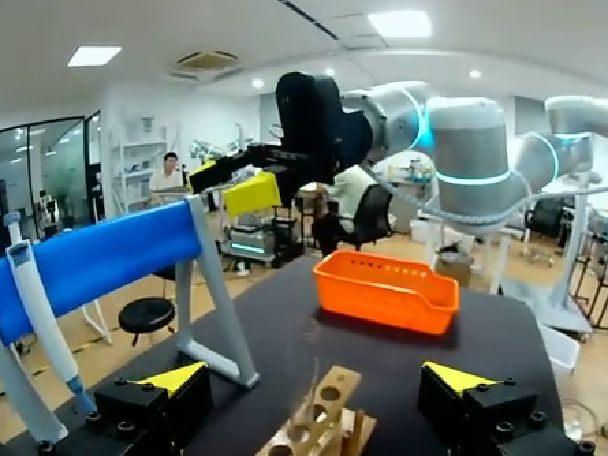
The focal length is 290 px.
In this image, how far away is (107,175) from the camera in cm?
393.7

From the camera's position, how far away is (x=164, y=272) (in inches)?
55.34

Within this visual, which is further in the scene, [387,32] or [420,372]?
[387,32]

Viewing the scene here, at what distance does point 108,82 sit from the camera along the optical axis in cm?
344.9

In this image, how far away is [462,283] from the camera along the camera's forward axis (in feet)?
6.92

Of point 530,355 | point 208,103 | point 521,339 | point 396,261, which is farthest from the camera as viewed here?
point 208,103

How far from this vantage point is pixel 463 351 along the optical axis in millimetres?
432

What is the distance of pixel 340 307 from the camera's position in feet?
1.87

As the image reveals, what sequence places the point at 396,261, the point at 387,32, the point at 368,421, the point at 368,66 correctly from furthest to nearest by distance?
1. the point at 368,66
2. the point at 387,32
3. the point at 396,261
4. the point at 368,421

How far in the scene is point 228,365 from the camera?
39.8 cm

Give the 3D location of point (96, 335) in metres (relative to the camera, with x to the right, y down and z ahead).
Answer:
(-1.508, 0.717, 1.589)

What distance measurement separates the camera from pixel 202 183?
0.917 feet

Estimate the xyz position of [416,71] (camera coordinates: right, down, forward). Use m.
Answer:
(1.730, -2.540, 3.897)

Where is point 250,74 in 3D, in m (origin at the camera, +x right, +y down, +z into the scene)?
(-0.876, -2.545, 4.246)

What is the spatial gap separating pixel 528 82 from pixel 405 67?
1.96 metres

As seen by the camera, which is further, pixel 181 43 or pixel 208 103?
pixel 208 103

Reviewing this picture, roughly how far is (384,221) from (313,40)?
253.8 cm

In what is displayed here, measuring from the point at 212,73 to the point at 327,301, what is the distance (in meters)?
5.05

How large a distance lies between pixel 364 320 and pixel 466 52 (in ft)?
12.45

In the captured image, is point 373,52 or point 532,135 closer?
point 532,135

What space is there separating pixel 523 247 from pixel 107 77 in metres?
6.76

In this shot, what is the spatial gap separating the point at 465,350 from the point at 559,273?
3582 mm

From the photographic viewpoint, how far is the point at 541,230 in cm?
288.0
